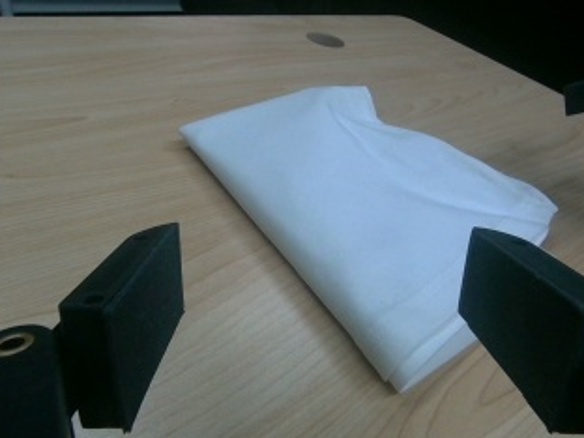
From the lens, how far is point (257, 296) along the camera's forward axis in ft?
0.648

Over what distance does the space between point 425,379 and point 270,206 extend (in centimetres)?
11.1

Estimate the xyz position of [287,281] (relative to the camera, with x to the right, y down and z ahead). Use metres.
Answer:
(-0.002, 0.032, 0.209)

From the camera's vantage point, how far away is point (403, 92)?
1.418 feet

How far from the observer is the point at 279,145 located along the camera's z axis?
0.244 metres

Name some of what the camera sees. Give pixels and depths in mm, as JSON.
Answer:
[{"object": "cloth", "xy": [364, 189], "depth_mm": 232}]

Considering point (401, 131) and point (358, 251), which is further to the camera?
point (401, 131)

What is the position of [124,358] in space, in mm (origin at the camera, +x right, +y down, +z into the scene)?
(-29, 24, 69)

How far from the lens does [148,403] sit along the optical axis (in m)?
0.151

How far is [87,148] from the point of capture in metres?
0.253

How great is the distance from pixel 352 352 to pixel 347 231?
58 millimetres

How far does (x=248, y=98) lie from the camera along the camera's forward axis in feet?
1.144

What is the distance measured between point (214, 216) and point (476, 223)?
5.90 inches

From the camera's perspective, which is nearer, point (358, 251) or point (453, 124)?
point (358, 251)

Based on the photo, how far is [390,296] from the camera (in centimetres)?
18.4

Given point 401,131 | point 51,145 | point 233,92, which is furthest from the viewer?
point 233,92

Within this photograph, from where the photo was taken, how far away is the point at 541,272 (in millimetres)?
77
